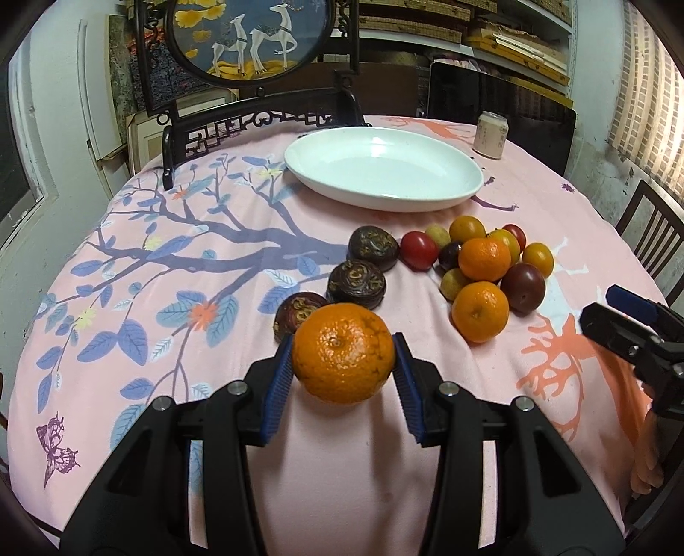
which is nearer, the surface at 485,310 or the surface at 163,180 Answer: surface at 485,310
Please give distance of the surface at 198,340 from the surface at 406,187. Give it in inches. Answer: 10.8
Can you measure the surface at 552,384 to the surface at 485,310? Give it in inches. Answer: 3.3
